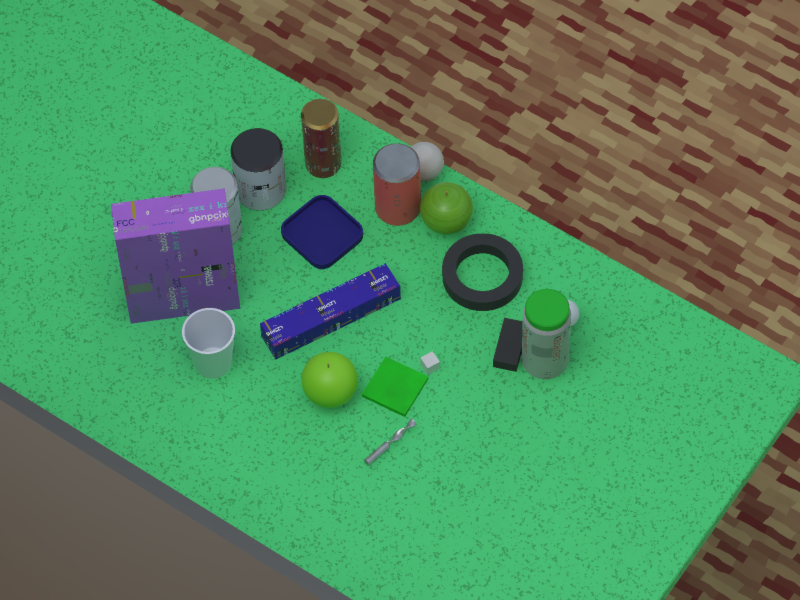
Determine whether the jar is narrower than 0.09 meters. Yes
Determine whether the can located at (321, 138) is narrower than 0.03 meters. No
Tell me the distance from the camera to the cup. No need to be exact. 4.4 meters
